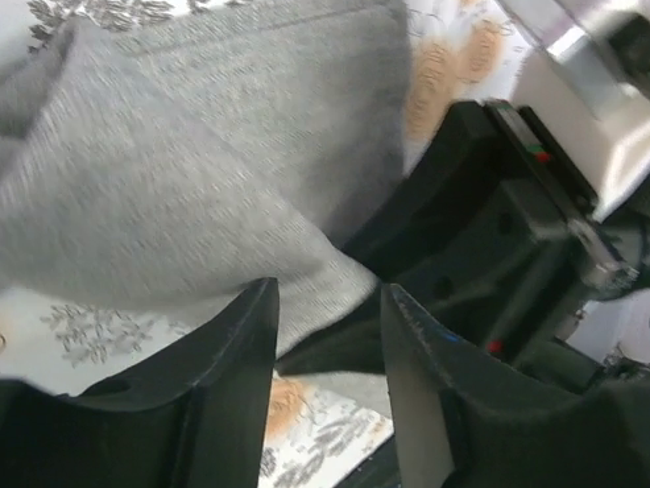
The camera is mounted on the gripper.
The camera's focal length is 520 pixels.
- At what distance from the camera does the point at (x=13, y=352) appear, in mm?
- around 162 mm
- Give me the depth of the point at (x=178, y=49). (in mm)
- around 156 mm
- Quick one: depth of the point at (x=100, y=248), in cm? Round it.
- around 13 cm
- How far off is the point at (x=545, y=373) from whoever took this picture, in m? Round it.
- around 0.43 m
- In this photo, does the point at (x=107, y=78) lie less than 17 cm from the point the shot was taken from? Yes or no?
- yes
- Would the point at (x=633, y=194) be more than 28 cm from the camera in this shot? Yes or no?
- no
